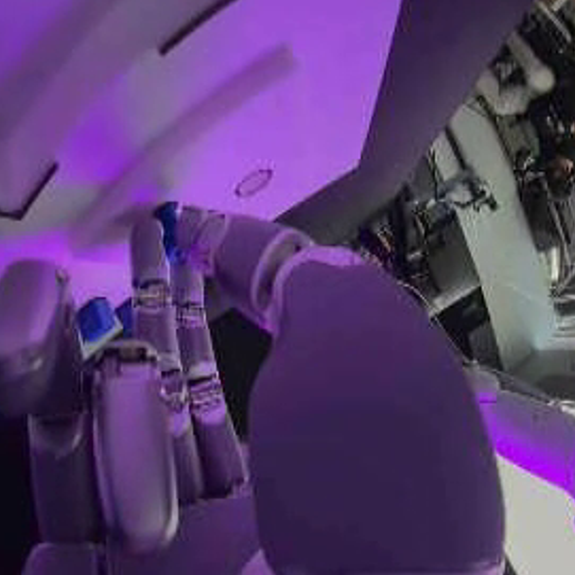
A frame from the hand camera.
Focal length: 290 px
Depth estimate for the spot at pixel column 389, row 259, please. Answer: Approx. 62.3 centimeters
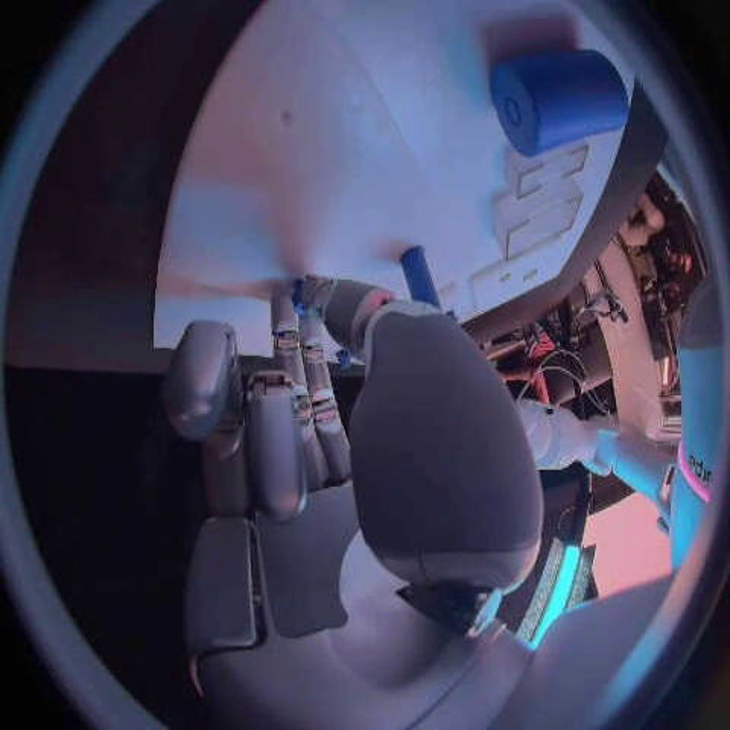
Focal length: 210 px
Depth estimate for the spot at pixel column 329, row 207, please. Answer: Approx. 8.7 centimeters
